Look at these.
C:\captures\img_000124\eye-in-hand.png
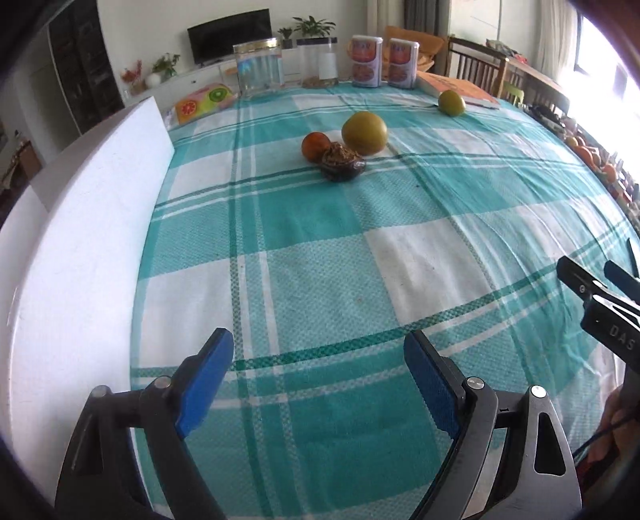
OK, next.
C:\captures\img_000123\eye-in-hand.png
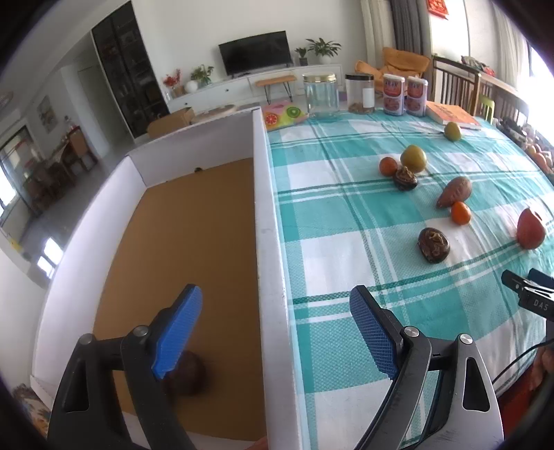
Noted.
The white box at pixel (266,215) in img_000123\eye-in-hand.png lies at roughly 157 millimetres from the camera.
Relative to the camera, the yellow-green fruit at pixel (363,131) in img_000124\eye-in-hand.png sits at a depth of 220 millimetres.
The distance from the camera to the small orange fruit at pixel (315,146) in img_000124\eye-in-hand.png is 223 millimetres.
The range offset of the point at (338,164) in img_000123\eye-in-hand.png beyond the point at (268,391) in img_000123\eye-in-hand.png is 277 millimetres.
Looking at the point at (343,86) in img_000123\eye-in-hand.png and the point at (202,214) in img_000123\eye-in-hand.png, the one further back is the point at (343,86) in img_000123\eye-in-hand.png.
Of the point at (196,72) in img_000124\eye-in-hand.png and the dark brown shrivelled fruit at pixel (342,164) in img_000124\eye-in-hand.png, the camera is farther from the point at (196,72) in img_000124\eye-in-hand.png.
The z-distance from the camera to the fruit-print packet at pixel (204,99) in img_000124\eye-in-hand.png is 351 millimetres.
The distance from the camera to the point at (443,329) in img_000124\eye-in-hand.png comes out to 136 millimetres.
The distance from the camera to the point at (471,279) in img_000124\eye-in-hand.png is 154 millimetres.
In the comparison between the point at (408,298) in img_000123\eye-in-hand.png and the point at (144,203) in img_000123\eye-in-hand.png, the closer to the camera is the point at (408,298) in img_000123\eye-in-hand.png.
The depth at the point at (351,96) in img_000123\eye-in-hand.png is 493 millimetres.
